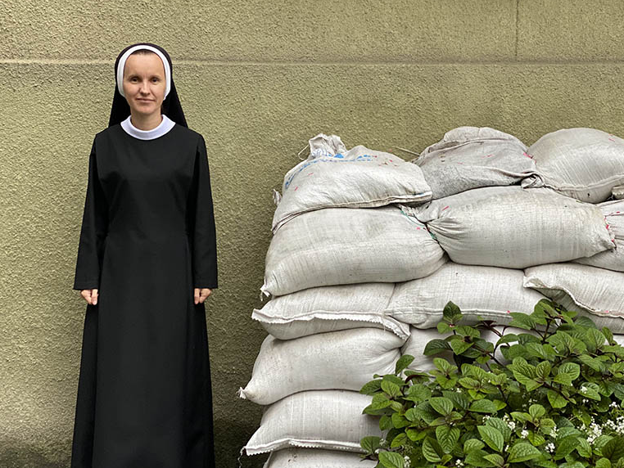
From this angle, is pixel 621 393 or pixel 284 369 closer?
pixel 621 393

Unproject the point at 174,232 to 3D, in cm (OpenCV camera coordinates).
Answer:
(-56, -1, 350)

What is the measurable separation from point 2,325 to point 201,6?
1.78 meters

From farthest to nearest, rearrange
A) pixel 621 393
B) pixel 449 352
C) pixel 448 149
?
pixel 448 149
pixel 449 352
pixel 621 393

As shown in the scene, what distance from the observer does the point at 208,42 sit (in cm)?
392

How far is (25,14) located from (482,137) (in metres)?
2.16

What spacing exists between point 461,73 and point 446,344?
5.11 feet

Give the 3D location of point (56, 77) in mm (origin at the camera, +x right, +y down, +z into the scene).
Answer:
(-1182, -725, 3956)

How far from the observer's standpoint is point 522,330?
292cm

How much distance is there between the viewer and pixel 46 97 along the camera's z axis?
397cm

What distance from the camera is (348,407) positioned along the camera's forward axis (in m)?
2.93

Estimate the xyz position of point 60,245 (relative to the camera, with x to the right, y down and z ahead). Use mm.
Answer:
(-1189, 52, 4040)

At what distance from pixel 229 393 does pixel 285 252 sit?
1.29 m

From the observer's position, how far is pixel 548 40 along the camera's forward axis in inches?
151

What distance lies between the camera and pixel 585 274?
2.91 m

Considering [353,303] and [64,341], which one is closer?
[353,303]

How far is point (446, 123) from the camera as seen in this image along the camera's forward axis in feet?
12.8

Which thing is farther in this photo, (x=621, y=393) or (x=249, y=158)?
(x=249, y=158)

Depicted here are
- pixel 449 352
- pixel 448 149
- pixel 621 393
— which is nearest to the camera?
pixel 621 393

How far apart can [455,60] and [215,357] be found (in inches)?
70.9

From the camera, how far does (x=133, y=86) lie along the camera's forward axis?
3.36m

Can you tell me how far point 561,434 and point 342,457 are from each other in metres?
0.90

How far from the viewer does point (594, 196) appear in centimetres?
312
